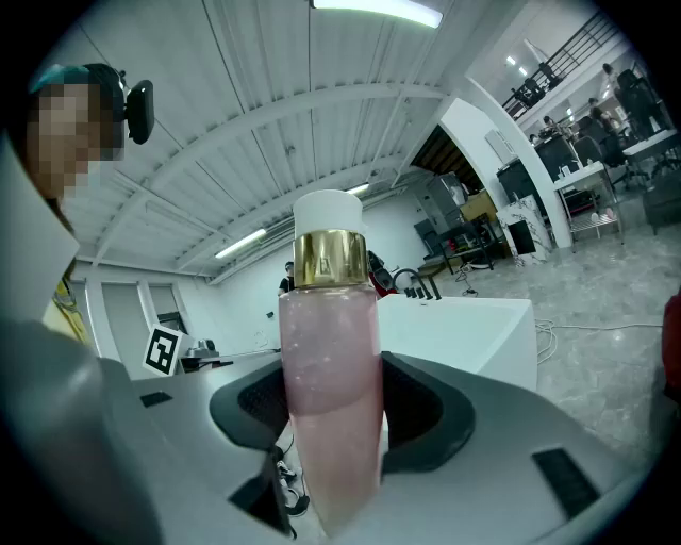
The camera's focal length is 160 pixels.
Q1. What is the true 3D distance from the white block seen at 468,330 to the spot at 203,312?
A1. 439cm

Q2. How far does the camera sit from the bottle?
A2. 5cm

